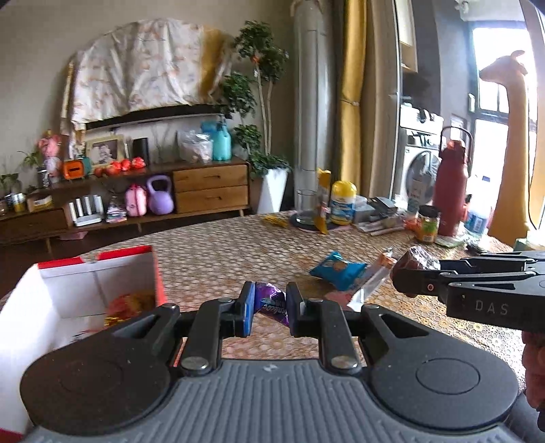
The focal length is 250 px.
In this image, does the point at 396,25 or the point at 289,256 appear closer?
the point at 289,256

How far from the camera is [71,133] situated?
129.3cm

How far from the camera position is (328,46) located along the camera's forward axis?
1427mm

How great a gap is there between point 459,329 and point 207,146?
1638mm

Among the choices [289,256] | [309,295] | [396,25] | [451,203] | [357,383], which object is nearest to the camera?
[357,383]

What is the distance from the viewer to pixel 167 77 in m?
1.414

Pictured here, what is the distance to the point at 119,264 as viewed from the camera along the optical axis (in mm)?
311

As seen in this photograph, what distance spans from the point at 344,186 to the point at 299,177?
4.159 ft

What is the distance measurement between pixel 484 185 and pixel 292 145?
154.6 cm

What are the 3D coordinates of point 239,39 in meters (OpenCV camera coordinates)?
(-0.213, -1.266, 1.374)

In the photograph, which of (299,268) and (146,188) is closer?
(299,268)

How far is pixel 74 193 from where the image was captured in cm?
141.8

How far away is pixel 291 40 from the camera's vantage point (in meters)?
1.615

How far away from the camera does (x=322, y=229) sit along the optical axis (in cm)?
61.9

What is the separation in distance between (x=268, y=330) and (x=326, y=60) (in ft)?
5.797

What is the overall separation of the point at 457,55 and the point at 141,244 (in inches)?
116.26

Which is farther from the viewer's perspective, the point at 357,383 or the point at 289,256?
the point at 289,256

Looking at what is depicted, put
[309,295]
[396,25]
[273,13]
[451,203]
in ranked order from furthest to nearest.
[273,13], [396,25], [451,203], [309,295]

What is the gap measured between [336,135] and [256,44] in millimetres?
853

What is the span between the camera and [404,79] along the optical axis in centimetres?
194.9

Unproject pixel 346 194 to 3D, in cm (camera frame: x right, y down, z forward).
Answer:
(19.1, -8.3, 62.0)

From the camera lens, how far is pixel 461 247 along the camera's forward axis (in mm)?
533

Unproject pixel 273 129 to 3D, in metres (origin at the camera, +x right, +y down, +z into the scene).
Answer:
(0.021, -0.726, 1.809)
